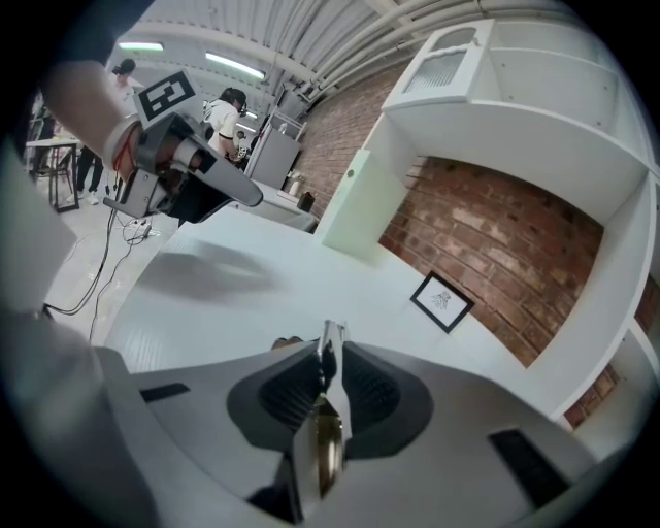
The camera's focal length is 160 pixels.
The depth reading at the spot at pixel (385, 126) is 16.3 inches.
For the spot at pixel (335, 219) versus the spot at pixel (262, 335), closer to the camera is the spot at pixel (262, 335).
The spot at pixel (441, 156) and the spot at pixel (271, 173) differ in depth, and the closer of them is the spot at pixel (441, 156).
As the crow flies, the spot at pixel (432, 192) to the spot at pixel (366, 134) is 31.3 inches.
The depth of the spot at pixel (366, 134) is 37.0 inches.
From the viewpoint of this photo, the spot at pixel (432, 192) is 21.0 inches away.
